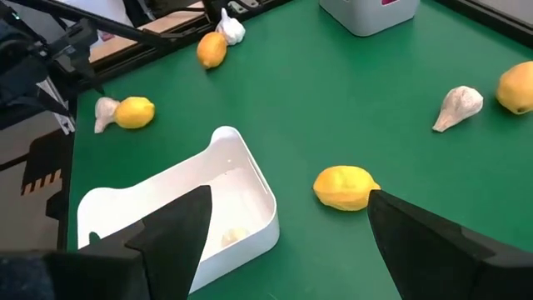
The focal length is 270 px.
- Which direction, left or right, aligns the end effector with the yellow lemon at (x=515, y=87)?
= right
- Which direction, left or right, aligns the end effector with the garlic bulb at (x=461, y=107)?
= right
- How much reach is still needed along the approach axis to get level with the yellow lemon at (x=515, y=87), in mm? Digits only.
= 229
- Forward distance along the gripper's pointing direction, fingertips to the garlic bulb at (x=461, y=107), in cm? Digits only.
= 23.0
